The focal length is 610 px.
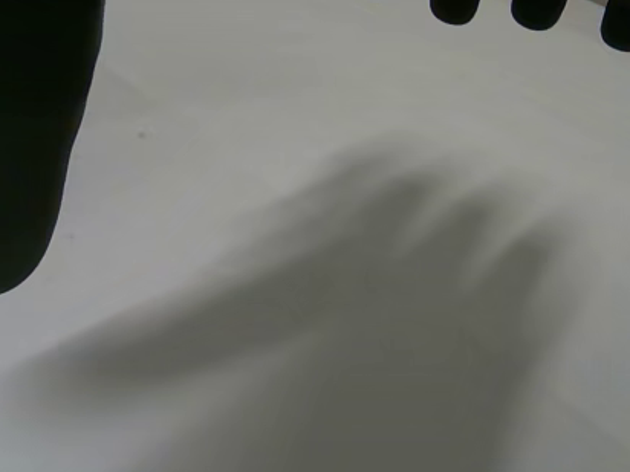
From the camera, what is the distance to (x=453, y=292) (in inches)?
7.24

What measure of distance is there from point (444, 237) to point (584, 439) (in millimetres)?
80

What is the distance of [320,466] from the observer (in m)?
0.13

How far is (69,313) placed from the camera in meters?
0.15

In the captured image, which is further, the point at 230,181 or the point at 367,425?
the point at 230,181

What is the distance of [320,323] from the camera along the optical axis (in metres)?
0.16

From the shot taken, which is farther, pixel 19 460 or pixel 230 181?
pixel 230 181

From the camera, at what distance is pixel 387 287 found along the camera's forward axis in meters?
0.18

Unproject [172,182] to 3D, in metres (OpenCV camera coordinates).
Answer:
(-0.047, -0.018, 0.200)

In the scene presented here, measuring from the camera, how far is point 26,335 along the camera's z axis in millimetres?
145

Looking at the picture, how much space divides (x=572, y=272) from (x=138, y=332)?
0.473 feet

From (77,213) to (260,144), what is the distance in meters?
0.07

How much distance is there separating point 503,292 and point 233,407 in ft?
0.31

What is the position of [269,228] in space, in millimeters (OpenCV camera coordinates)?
(-14, -2, 191)

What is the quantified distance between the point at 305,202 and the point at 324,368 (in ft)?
0.23

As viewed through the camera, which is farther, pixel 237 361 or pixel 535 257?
pixel 535 257

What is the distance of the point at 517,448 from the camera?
14.3cm

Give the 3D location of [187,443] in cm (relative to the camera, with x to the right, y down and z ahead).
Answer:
(-2.7, 4.5, 13.1)

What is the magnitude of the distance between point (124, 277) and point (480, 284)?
10.7cm

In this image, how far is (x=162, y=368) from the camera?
14.4cm

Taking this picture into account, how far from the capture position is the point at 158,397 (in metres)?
0.14
